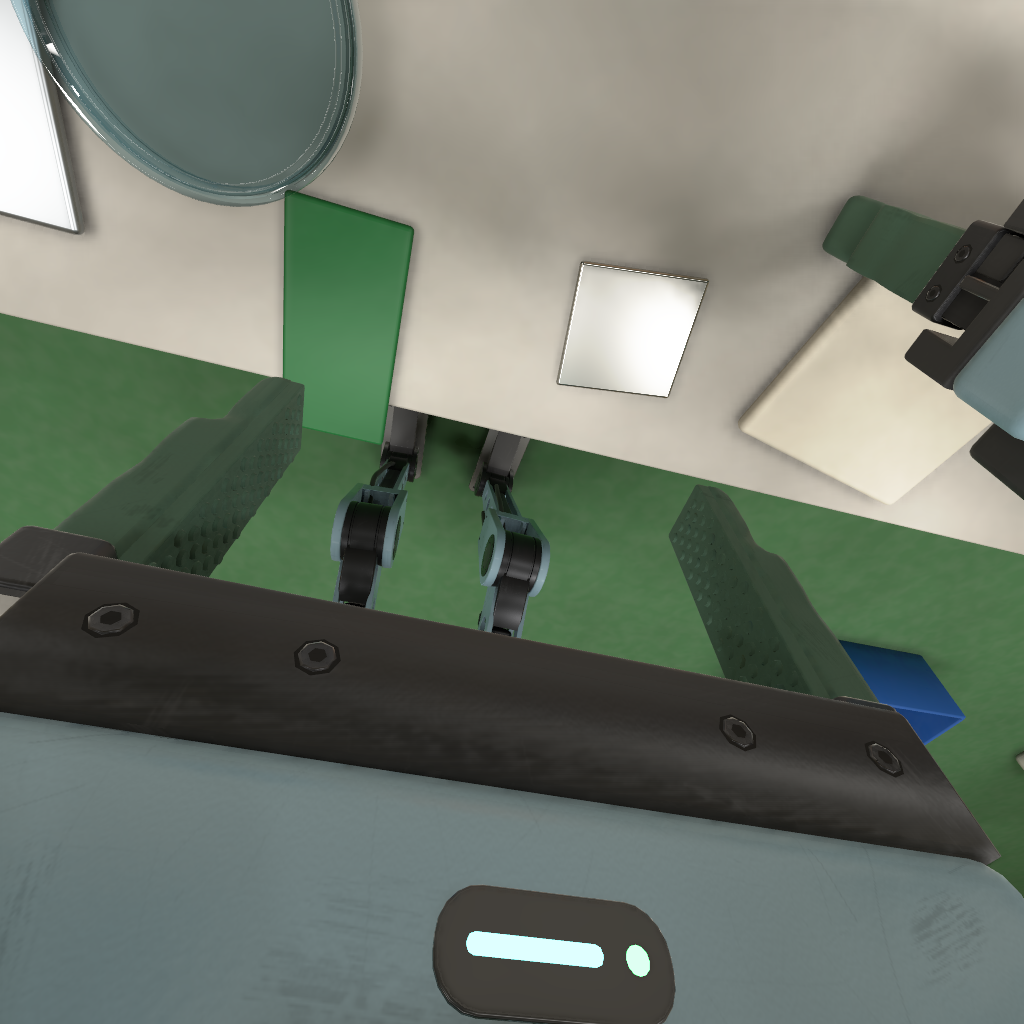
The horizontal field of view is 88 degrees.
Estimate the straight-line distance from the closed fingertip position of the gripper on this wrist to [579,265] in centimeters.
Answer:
11.9

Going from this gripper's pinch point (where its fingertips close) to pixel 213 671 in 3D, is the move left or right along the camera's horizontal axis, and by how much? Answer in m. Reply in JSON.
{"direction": "left", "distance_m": 0.027}

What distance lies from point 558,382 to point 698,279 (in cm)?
7.3

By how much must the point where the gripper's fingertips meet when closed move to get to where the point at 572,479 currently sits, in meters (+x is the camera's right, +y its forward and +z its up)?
(0.148, 1.123, 0.065)

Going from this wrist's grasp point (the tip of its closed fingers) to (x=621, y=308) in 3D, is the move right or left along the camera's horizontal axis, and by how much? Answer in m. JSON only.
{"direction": "right", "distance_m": 0.050}

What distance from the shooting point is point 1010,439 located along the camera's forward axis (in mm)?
163

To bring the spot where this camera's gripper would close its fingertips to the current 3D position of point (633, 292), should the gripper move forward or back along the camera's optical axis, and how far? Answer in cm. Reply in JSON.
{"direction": "forward", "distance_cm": 7.6}

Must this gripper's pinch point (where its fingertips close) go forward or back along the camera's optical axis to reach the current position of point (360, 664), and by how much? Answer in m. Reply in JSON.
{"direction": "back", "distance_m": 0.094}

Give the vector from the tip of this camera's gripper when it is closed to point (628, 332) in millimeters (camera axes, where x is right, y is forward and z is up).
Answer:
(55, 86, 67)

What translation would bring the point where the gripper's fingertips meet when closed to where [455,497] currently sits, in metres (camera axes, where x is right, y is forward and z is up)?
(-0.136, 1.155, 0.022)

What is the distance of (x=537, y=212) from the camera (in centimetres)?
21.1

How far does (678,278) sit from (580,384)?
61 millimetres

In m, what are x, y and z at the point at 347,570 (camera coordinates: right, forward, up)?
(-0.232, 0.750, -0.082)

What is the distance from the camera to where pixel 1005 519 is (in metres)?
0.314

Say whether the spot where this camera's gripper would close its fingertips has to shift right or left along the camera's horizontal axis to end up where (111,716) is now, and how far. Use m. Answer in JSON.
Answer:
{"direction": "left", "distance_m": 0.033}

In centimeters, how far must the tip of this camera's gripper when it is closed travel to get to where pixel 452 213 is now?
12.2

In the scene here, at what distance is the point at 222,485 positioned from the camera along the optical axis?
0.100 m

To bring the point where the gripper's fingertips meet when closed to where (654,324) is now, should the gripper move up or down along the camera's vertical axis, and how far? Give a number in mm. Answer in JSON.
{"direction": "up", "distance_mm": 70}

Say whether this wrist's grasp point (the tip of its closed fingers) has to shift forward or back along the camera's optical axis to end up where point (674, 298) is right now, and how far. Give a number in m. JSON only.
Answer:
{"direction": "forward", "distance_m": 0.077}

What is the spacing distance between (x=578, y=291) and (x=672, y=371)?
0.060 meters
